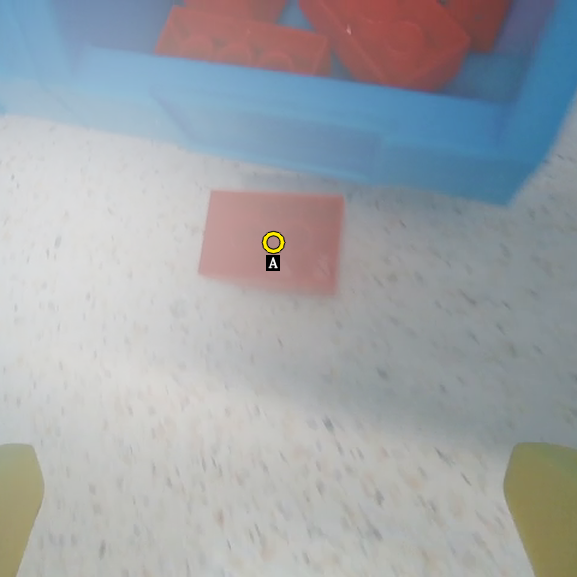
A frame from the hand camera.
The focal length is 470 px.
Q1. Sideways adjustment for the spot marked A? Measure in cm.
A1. Right: 0.1 centimetres.

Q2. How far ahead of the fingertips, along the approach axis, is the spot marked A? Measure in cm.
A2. 8.5 centimetres.

